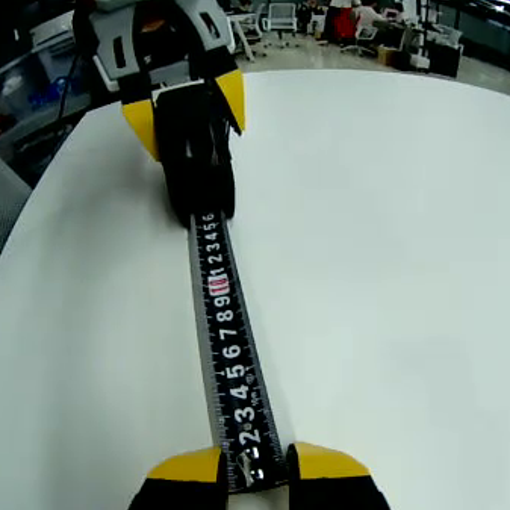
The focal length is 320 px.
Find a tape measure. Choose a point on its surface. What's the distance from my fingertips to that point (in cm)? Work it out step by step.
Where the fingertips would meet: pixel (271, 443), depth: about 12.5 cm
Tape measure: pixel (241, 413), depth: about 12.4 cm
Forward = object depth - fingertip depth = 12.4 - 12.5 = -0.1 cm
Right of the fingertips: about -1.2 cm
Down from the fingertips: about -1.4 cm
Total distance = sqrt(forward^2 + right^2 + down^2) = sqrt((-0.1)^2 + (-1.2)^2 + (-1.4)^2) = 1.8 cm
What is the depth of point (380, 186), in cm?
24.2
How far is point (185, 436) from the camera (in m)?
0.134
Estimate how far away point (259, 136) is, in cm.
30.4
